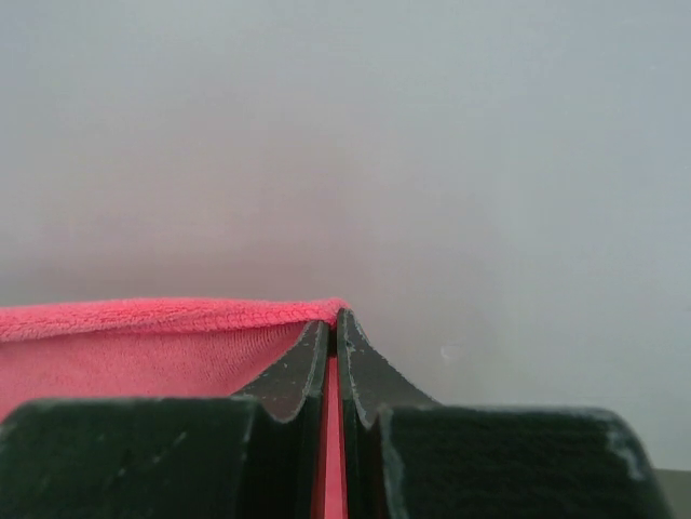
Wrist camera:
pixel 615,336 distance to camera: 27.9 centimeters
pixel 23,68 distance to camera: 18.8 centimeters
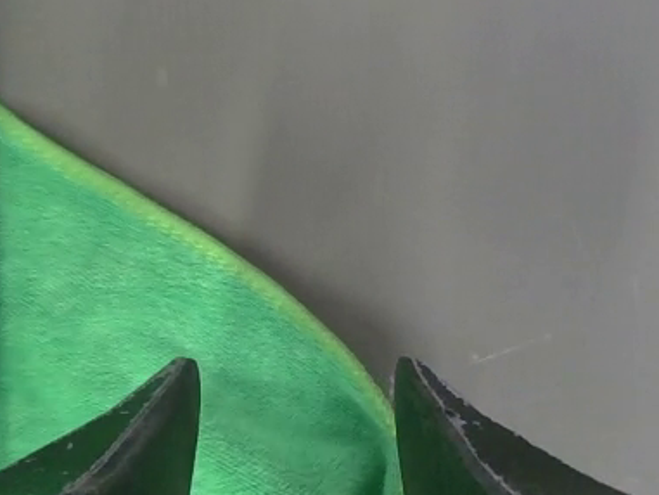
pixel 578,42 distance to camera: 17.3 centimeters
pixel 528,378 distance to camera: 18.1 centimeters
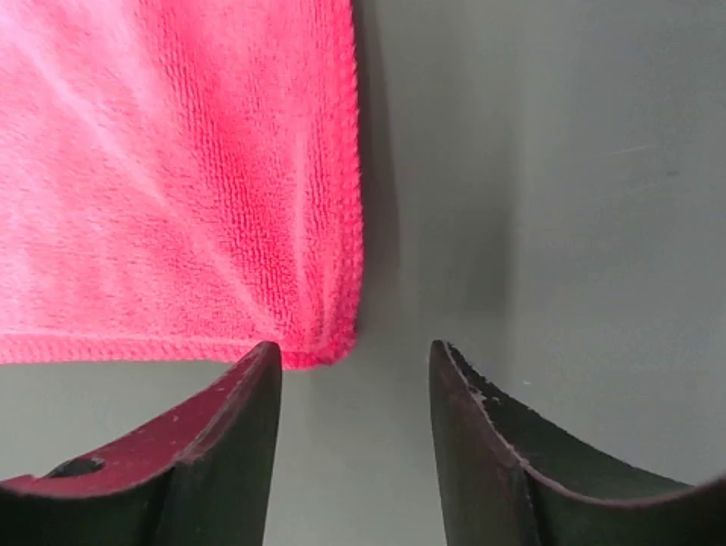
pixel 190,281 distance to camera: 17.3 centimeters
pixel 423,125 distance to camera: 14.9 centimeters
